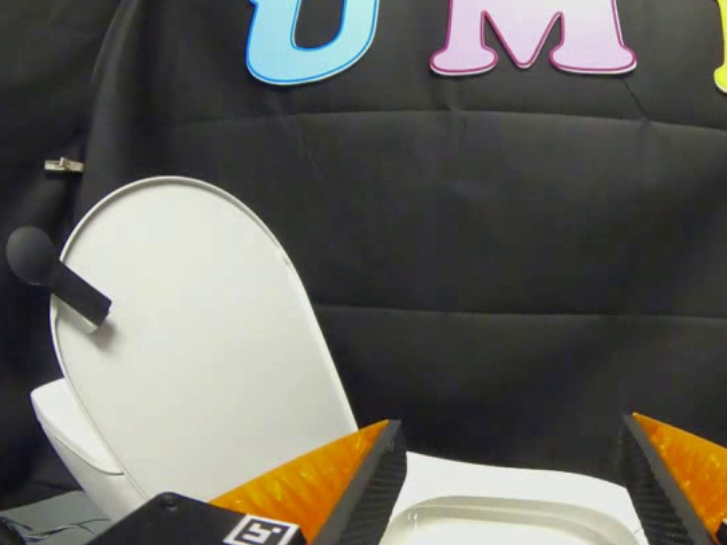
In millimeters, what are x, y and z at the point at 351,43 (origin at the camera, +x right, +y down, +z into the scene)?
(-57, -487, 735)

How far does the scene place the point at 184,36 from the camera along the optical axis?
87.4 centimetres

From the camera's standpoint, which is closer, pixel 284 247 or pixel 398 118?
pixel 398 118

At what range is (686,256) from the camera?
1.924ft

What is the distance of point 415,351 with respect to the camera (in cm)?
77.9

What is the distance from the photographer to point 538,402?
0.722m

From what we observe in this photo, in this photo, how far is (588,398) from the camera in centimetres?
68.9

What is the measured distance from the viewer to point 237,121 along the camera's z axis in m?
0.835

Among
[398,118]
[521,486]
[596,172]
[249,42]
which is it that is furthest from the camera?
[249,42]

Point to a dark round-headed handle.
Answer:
(44, 268)

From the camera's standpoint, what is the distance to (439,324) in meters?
0.755

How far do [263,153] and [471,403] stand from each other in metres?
0.670

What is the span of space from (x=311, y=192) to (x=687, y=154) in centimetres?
67.4

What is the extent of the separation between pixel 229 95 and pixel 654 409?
1108mm

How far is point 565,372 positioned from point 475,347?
0.170 meters

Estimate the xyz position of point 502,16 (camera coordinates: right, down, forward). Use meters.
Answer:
(0.207, -0.522, 0.627)

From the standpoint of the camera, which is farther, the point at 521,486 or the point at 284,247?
the point at 284,247

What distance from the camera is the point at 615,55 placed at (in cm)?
56.8
